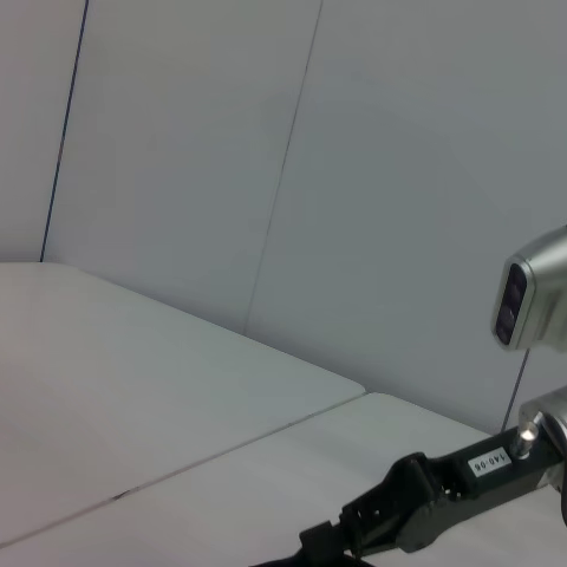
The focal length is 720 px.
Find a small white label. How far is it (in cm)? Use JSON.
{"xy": [489, 460], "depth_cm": 40.3}
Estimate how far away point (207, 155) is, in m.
1.03
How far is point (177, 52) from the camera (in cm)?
103.5
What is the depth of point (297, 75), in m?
0.96
